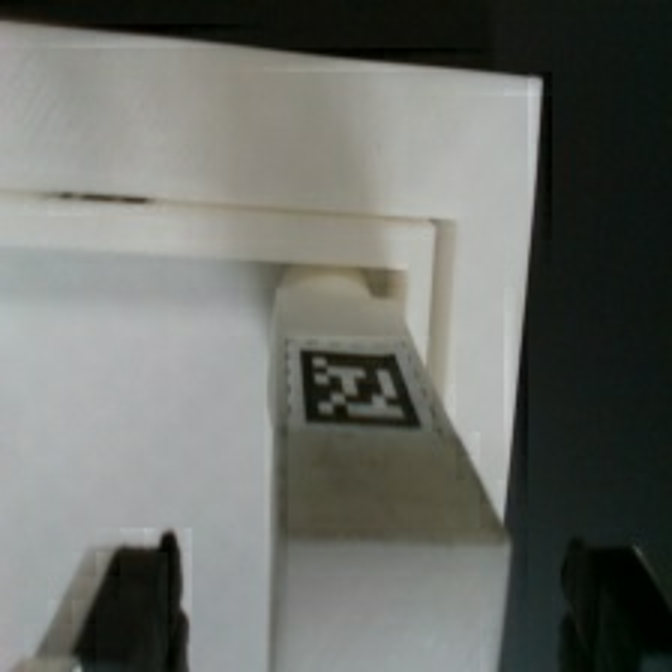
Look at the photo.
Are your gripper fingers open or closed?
The gripper fingers are open, spread wide apart.

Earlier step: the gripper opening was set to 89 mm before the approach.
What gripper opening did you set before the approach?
I set the gripper opening to 89 mm.

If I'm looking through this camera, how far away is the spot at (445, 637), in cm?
6.0 cm

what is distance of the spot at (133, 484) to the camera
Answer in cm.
14.7 cm

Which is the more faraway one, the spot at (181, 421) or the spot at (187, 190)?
the spot at (181, 421)

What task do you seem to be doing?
I seem to be lining up my gripper with a white post to grasp it or fit it to a white panel.

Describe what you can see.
A white post with a black-and-white square marker stands at the corner of a white panel with a raised rim, with dark gripper fingers at the lower edge and a dark background.

